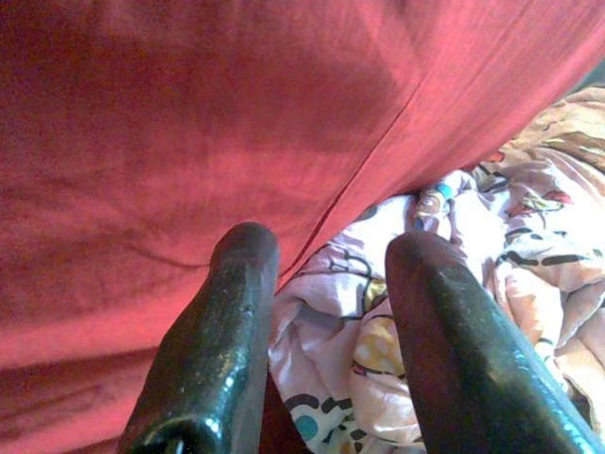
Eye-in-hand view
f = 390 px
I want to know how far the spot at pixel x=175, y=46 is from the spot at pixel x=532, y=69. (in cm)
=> I'd say 35.6 cm.
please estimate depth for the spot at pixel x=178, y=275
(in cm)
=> Roughly 15.7 cm.
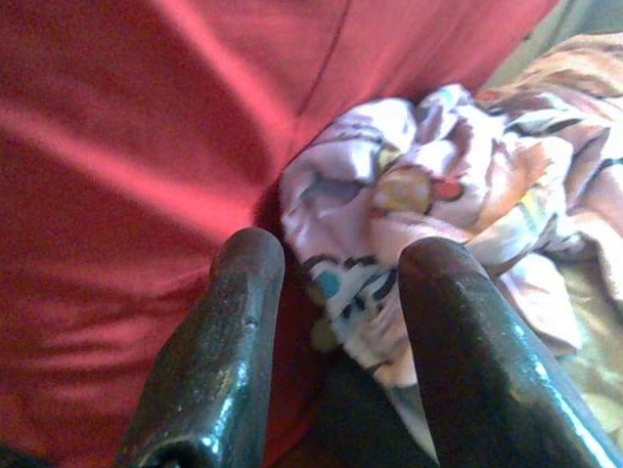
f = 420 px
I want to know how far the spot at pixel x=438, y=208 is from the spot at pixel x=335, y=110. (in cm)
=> I'd say 14.6 cm.
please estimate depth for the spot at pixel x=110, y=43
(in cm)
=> Roughly 17.4 cm.
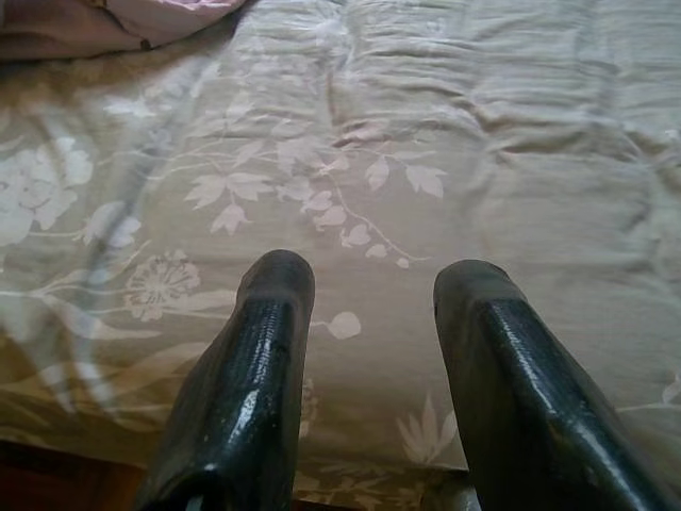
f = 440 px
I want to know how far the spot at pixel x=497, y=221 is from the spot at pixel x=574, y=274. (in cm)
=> I'd say 6.8 cm.
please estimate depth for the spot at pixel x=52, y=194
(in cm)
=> Roughly 36.7 cm.
